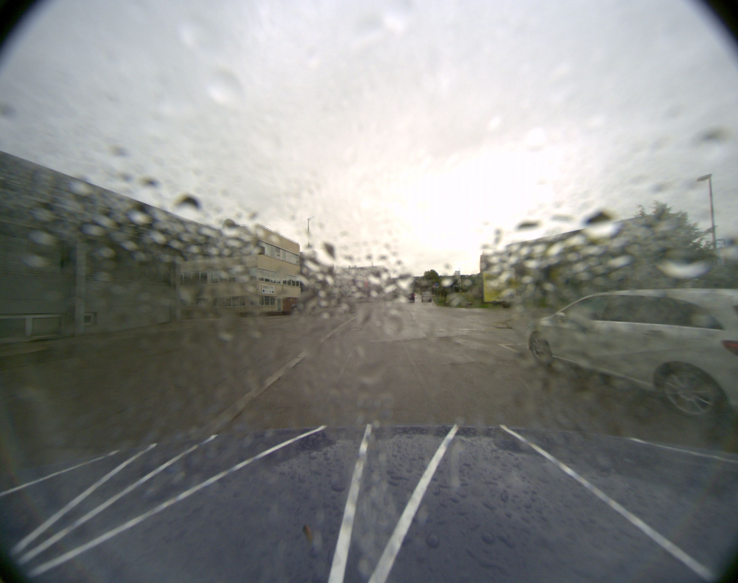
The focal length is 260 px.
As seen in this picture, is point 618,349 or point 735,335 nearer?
point 735,335

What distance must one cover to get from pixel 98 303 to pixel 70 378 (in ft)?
31.1

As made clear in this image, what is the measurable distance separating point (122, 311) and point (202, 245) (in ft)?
16.9

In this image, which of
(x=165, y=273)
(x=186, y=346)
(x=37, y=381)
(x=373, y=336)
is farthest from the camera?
(x=165, y=273)

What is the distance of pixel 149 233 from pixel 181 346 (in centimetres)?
1026

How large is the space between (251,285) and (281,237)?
26.7 ft

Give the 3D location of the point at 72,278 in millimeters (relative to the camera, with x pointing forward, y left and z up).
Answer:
(11387, 13099, 680)

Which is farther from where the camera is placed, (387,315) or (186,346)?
(387,315)

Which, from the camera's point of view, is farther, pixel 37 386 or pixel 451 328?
pixel 451 328

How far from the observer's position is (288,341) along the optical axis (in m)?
9.19

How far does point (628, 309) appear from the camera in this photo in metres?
3.99

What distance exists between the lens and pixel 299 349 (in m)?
7.83

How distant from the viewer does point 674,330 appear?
3316 millimetres

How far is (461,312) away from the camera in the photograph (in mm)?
24053

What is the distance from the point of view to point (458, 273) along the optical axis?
4763 cm

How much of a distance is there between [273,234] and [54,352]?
25.2m

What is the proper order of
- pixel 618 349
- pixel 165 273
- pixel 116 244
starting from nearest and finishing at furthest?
pixel 618 349 < pixel 116 244 < pixel 165 273

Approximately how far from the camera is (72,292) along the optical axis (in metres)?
11.4

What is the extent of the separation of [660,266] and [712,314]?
1401 cm

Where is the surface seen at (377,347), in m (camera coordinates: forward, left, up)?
(8.80, -0.22, -1.80)

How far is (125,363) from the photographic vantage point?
6.61m

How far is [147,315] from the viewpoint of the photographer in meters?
14.4

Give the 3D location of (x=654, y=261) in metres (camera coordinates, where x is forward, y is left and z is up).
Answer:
(12.89, -14.13, 1.65)
